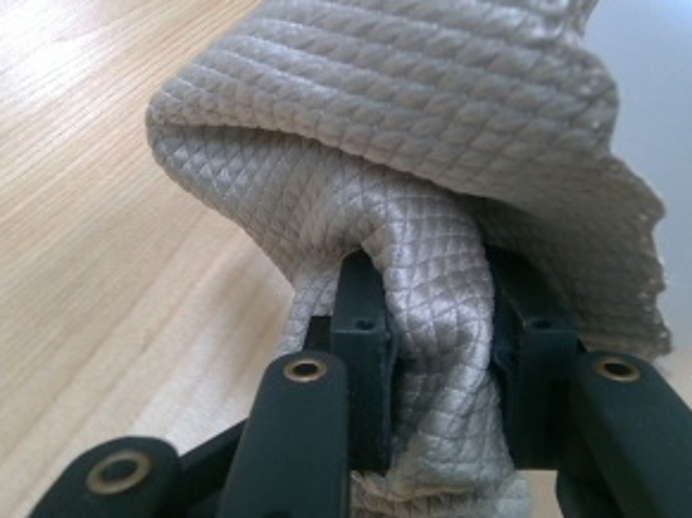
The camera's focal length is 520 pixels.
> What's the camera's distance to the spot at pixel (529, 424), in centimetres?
7.7 centimeters
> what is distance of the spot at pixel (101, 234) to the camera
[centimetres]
17.1 centimeters
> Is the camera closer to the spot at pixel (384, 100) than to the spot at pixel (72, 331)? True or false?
True
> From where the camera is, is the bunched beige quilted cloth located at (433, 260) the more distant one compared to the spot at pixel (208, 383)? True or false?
False
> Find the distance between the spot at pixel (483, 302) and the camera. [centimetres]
8.2 centimeters
